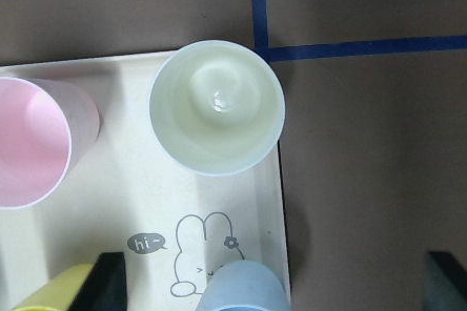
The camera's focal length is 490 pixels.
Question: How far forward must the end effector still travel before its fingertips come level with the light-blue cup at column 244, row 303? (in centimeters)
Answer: 10.9

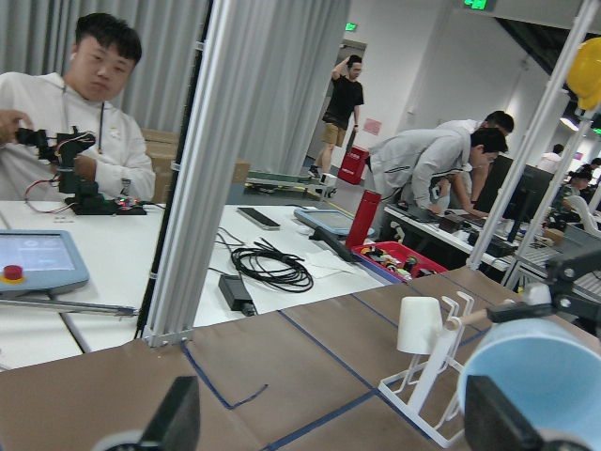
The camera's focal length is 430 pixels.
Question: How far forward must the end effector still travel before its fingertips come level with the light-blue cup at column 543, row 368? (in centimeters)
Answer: 17.4

